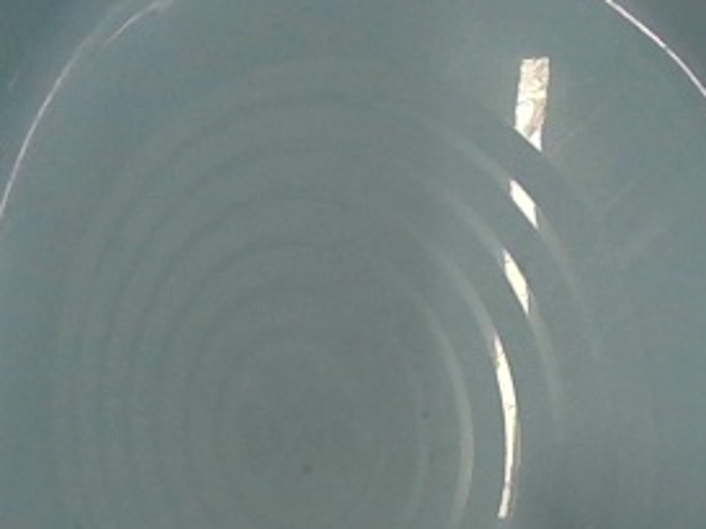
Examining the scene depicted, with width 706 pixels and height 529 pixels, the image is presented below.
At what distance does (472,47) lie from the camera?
0.14 metres

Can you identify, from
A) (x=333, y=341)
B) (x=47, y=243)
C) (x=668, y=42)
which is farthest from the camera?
(x=47, y=243)

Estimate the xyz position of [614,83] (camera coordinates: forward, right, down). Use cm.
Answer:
(12.9, 3.3, -2.2)

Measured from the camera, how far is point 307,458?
15.5 centimetres

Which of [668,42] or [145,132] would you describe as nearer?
[668,42]

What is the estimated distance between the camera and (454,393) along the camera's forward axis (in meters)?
0.14

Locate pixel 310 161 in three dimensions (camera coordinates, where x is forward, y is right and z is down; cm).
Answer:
(15.6, -0.6, -1.5)

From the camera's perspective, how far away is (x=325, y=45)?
0.15 meters

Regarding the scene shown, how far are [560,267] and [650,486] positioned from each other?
3.0 cm

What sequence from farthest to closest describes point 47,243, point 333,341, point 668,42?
point 47,243 > point 333,341 > point 668,42

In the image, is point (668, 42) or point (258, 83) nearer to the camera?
point (668, 42)

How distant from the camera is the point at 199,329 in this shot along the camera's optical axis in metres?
0.17

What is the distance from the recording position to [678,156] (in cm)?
12.4

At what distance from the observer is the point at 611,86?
0.424ft

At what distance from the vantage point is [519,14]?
0.450 ft

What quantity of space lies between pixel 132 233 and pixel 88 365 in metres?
0.03

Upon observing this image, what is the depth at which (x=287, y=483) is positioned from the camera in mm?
157

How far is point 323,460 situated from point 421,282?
3.1 centimetres

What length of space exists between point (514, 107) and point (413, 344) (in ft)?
0.12

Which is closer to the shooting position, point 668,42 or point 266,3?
point 668,42

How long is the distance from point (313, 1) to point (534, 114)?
0.04 m

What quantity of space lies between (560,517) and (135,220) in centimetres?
8.7

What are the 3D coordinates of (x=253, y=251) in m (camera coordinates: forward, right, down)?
(0.162, -0.015, -0.002)
